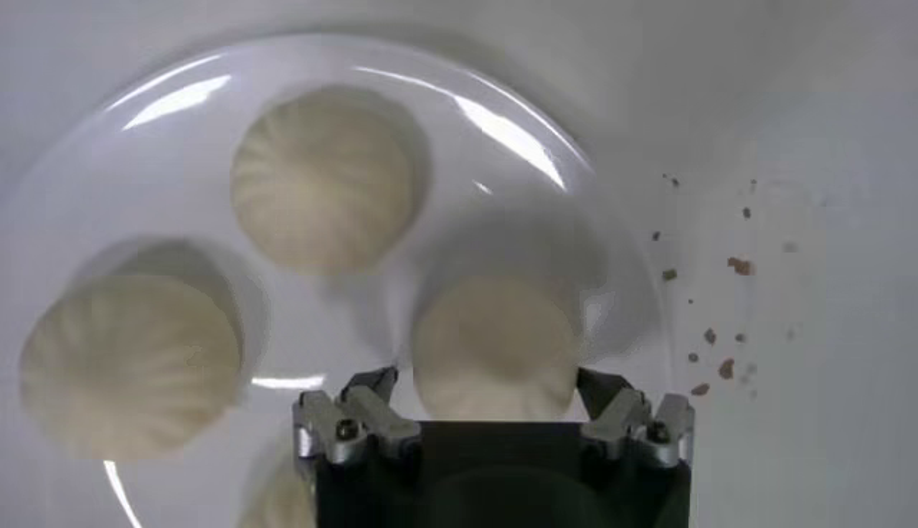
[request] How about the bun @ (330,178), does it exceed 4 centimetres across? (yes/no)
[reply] yes
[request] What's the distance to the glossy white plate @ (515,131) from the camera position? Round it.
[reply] about 22 centimetres
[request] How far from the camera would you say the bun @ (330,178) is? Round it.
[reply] about 21 centimetres
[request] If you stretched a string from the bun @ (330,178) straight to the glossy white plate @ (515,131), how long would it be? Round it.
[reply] about 9 centimetres
